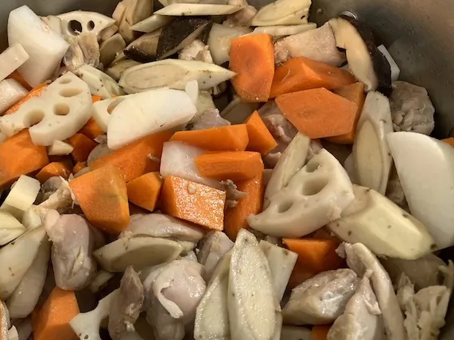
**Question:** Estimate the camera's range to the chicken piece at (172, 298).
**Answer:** 39.1 centimetres

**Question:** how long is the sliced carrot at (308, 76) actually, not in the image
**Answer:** 4.5 centimetres

